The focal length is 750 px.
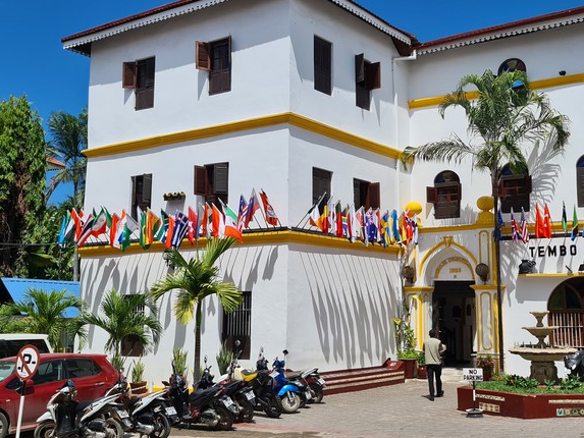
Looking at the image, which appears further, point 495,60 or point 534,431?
point 495,60

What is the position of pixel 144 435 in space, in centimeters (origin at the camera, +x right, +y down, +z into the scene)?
(-240, 354, 1260)

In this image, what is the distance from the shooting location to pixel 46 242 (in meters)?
29.9

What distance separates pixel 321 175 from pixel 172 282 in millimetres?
5302

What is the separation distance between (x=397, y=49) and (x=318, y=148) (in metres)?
5.91

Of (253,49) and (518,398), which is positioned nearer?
(518,398)

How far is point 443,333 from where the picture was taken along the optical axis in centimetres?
2505

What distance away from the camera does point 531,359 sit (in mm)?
15569

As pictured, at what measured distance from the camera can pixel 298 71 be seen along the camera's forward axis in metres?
19.7

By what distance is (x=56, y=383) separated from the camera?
13.6 m

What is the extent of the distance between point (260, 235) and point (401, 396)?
5.30m

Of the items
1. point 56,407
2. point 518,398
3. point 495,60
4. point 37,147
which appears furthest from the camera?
point 37,147

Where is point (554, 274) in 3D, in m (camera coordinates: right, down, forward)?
(7.33, 1.55, 20.51)

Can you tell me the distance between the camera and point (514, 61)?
2243 centimetres

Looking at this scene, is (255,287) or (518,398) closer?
(518,398)

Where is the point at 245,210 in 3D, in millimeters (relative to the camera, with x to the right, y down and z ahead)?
(-1130, -216, 18437)

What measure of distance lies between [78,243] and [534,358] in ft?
42.8

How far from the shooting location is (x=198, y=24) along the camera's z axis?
2142 cm

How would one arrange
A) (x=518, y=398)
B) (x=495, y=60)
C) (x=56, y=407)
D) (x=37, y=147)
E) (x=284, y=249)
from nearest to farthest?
(x=56, y=407) < (x=518, y=398) < (x=284, y=249) < (x=495, y=60) < (x=37, y=147)

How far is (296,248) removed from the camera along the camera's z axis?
1885 cm

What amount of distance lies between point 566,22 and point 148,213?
13.0m

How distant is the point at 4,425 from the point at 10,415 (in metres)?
0.19

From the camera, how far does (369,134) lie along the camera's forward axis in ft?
73.2
